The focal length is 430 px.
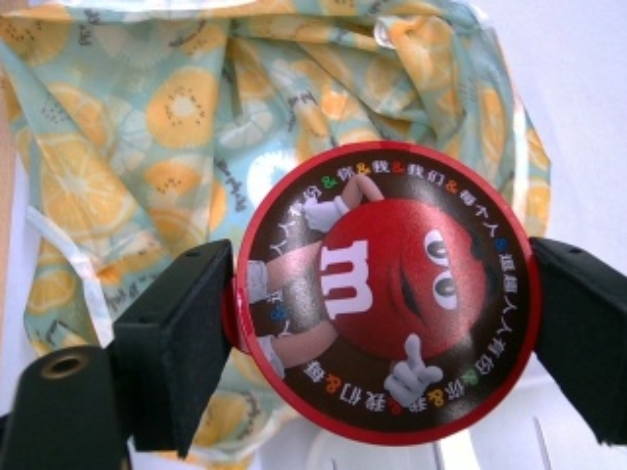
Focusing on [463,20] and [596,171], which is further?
[596,171]

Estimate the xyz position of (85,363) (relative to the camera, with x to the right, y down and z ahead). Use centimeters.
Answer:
(-3.3, 1.9, 6.5)

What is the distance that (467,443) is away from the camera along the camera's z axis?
0.748ft

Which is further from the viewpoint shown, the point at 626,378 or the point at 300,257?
the point at 300,257

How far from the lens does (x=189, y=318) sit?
0.074 meters

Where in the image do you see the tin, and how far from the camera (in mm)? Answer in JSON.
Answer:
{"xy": [388, 294], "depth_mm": 84}

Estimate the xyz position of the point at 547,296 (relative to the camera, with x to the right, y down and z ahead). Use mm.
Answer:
(47, 13, 83)

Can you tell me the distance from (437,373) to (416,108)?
0.212 meters

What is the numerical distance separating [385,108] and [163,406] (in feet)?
0.761

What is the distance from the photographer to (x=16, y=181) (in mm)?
242

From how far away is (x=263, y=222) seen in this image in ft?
0.287

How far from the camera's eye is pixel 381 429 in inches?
3.17

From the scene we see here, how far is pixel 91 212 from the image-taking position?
0.639ft

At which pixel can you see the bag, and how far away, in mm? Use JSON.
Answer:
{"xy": [151, 126], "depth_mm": 241}

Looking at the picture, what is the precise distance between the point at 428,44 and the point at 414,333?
211 mm

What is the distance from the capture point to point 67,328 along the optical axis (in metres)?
0.186

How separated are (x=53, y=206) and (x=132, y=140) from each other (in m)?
0.060

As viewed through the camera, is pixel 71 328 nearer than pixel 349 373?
No

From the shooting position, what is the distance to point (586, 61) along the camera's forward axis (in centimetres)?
32.5
